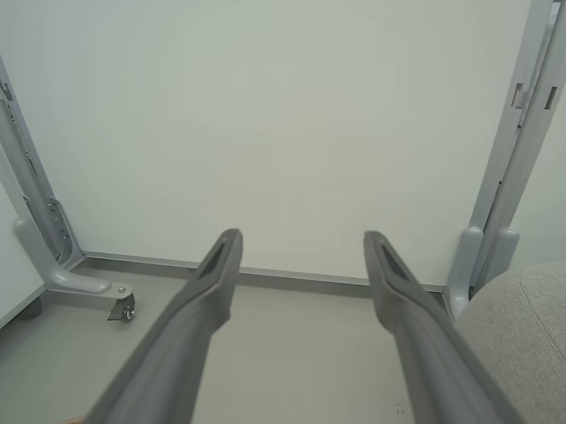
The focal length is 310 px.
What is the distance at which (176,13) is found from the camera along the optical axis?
558 millimetres

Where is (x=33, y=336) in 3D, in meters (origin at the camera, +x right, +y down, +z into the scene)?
(-0.609, 0.303, 0.713)

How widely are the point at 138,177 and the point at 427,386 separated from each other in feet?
2.56

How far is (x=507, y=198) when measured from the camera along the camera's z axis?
58.2 cm

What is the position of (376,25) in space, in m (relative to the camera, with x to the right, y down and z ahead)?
(0.152, -0.303, 0.507)

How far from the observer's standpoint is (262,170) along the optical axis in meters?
0.66

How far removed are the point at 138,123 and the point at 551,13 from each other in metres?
0.76

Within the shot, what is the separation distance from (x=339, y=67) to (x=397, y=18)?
0.11 metres

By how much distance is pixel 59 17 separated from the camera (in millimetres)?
600

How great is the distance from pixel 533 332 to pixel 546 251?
0.46 metres

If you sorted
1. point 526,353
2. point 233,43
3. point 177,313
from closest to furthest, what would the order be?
point 177,313, point 526,353, point 233,43

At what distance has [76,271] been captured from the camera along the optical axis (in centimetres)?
93.2

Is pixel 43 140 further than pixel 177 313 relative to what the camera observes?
Yes

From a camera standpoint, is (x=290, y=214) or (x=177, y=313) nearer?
(x=177, y=313)

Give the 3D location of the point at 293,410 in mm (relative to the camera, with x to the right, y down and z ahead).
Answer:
(20, 369, 532)

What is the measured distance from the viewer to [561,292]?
11.69 inches

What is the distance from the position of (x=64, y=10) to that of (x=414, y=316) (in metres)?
0.79

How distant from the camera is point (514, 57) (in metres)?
0.48

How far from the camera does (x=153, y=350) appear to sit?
0.217ft

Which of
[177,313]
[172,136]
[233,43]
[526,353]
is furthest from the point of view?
[172,136]

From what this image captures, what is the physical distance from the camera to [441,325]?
0.221 ft

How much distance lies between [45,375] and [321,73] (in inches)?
32.75

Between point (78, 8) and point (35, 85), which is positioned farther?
point (35, 85)
